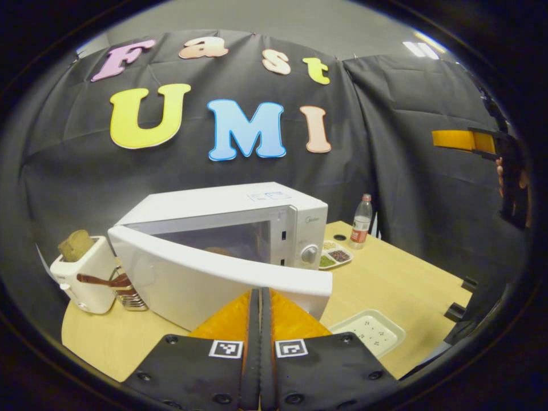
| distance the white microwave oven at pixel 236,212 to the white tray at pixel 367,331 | 419 mm |
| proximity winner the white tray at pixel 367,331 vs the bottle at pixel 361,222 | the white tray |
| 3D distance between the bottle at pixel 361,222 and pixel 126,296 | 787 mm |
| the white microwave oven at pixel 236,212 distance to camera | 336 mm |
